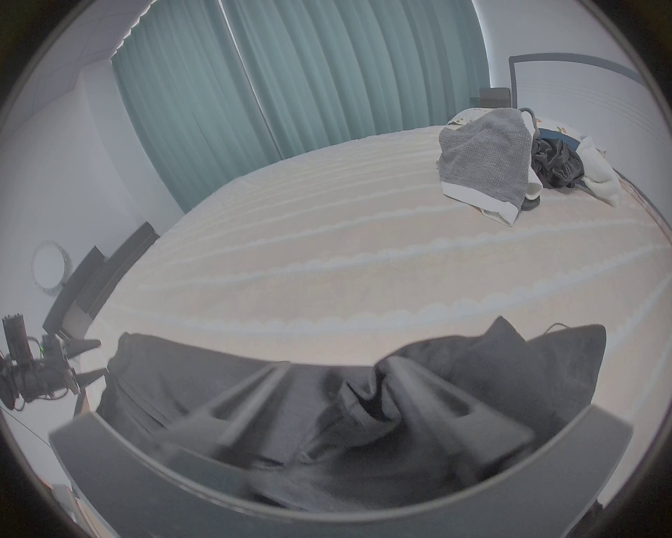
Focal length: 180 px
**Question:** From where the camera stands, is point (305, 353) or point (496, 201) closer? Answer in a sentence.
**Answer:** Of point (305, 353) and point (496, 201), the lower depth value goes to point (305, 353).

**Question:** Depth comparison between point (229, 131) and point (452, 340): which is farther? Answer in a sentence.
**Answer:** For point (229, 131) versus point (452, 340), the deeper object is point (229, 131).

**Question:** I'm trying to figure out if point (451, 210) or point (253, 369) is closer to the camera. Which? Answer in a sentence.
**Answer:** When point (451, 210) and point (253, 369) are compared by distance to the camera, the closer is point (253, 369).

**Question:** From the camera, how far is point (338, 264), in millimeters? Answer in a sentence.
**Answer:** Point (338, 264) lies at roughly 201 millimeters from the camera.

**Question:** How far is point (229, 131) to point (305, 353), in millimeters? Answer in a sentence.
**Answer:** Measured in 3D, the distance from point (229, 131) to point (305, 353) is 1884 millimeters.

